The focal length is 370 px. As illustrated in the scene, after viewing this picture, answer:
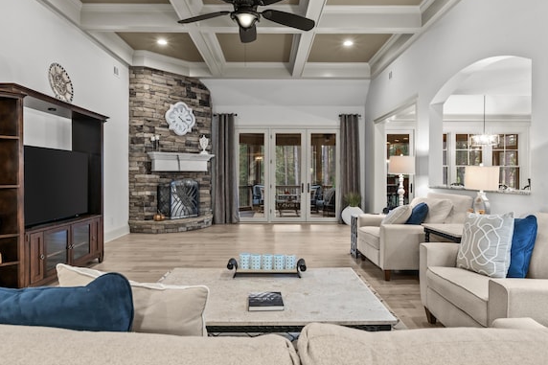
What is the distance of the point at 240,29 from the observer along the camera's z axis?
13.0 ft

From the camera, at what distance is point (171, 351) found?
0.74 m

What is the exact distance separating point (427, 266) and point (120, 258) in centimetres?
397

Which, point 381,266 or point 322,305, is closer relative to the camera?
point 322,305

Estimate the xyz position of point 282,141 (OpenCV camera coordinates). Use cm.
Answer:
(19, -98, 884)

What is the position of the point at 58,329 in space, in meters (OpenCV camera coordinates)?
(-0.48, 0.33, 0.84)

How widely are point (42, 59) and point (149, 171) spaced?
3051 mm

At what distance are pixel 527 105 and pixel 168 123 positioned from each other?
746cm

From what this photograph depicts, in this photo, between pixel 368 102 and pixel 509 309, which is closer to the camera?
pixel 509 309

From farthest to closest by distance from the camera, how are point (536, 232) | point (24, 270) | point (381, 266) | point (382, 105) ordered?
point (382, 105) > point (381, 266) > point (24, 270) > point (536, 232)

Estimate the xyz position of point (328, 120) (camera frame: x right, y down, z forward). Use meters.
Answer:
(1.28, -1.48, 8.78)

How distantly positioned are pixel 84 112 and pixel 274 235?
390 centimetres

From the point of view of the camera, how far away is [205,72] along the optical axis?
7623 millimetres

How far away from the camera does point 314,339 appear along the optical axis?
0.77m

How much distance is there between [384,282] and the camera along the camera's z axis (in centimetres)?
405

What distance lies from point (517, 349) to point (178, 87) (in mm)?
7547

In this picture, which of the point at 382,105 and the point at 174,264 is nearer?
the point at 174,264

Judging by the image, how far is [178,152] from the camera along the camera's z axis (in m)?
7.49

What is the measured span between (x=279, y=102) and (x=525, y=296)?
7218mm

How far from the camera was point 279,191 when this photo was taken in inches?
351

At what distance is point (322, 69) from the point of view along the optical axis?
7.66 metres

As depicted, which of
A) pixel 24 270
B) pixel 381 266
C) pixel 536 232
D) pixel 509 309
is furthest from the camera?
pixel 381 266

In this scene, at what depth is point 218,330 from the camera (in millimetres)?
1918
